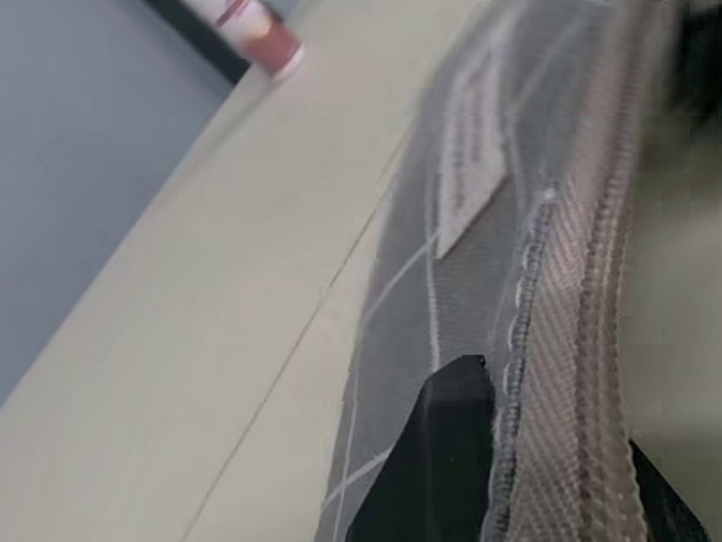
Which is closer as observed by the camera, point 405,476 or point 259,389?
point 405,476

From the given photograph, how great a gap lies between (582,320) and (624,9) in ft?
0.172

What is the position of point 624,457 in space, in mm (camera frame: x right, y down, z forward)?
(24, 17, 61)

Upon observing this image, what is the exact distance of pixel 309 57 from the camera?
574 mm

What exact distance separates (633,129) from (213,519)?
0.715 ft

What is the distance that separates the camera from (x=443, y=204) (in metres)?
0.141

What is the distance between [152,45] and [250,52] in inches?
15.47

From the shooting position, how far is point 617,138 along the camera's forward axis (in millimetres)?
83

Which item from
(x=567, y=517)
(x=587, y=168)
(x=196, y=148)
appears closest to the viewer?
(x=567, y=517)

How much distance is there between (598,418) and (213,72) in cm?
91.2

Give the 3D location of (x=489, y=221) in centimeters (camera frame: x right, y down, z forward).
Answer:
(2.3, -0.9, 12.6)

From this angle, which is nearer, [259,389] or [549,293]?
[549,293]

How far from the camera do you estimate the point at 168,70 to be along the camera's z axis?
890mm

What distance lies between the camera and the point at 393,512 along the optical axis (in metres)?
0.065

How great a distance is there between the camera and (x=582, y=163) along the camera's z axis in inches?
3.12

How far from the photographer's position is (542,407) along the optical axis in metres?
0.064

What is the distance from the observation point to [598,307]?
0.227ft

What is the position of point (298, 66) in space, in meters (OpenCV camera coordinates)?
(-0.048, -0.159, 0.571)

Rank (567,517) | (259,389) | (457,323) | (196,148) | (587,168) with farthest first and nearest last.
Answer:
(196,148), (259,389), (457,323), (587,168), (567,517)

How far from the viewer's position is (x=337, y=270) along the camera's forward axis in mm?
292

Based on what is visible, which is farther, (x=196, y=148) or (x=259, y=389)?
(x=196, y=148)

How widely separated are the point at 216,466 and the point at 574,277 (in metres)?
0.232
